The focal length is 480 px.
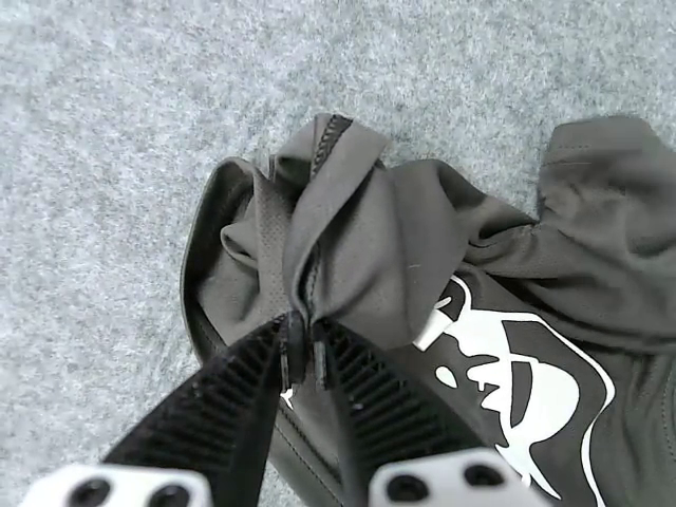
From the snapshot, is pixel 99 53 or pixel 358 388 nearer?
pixel 358 388

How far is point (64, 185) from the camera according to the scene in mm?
204

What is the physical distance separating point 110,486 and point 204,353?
0.130m

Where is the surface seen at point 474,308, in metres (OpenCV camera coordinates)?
(0.063, 0.025, 0.203)

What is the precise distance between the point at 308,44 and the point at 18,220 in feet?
0.473

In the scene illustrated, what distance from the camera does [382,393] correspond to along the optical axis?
3.87 inches

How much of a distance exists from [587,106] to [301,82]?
131 millimetres

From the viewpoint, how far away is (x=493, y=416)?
0.201 meters

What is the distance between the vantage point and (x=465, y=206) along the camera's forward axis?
20.8 centimetres

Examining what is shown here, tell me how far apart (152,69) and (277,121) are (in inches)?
2.22

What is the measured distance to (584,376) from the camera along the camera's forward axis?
0.208m

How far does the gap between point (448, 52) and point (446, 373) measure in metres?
0.140

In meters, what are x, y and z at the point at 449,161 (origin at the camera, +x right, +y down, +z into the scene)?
(0.055, -0.040, 0.216)

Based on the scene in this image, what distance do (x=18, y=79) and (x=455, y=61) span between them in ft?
0.613

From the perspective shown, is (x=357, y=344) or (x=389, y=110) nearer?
(x=357, y=344)

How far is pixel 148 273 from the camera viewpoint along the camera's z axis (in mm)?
208

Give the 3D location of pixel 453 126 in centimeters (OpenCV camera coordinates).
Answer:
(5.7, -5.5, 21.5)

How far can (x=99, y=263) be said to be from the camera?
20.6 centimetres

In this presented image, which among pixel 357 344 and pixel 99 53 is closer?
pixel 357 344

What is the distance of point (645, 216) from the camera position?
0.653 feet

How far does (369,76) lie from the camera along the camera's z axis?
0.692ft
